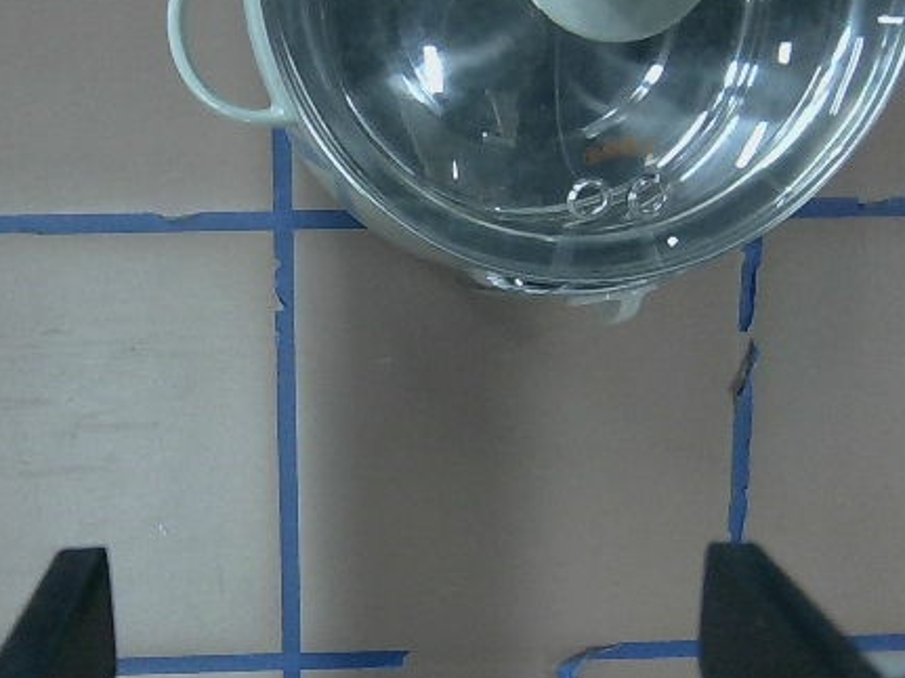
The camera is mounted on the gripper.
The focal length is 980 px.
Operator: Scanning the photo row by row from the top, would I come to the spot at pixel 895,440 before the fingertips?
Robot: yes
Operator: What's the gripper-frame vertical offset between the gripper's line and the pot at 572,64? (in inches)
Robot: up: 3.8
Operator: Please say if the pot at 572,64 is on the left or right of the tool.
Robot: right
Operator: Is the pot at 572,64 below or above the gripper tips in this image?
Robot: above
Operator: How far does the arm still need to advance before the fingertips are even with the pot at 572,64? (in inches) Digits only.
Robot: 11.4
